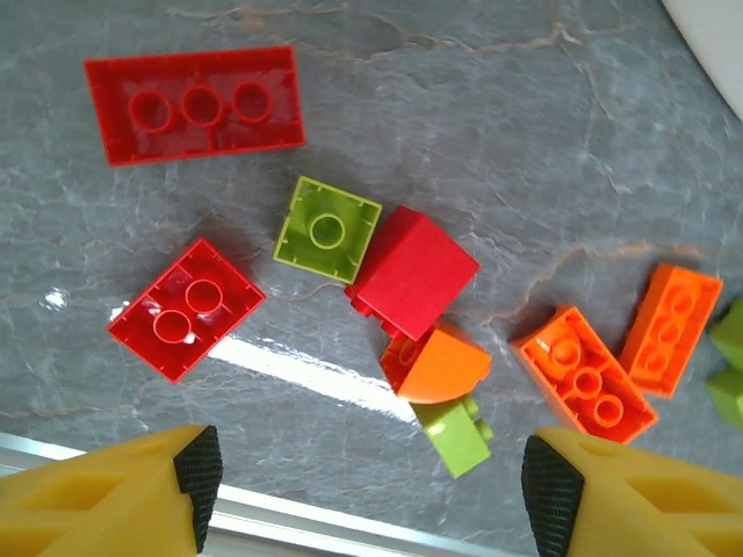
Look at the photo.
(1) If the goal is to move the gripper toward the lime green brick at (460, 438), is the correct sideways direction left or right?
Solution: right
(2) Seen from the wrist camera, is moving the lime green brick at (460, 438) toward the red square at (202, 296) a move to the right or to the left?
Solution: left
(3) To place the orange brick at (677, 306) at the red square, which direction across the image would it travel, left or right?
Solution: left
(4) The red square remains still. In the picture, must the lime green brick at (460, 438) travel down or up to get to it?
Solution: up
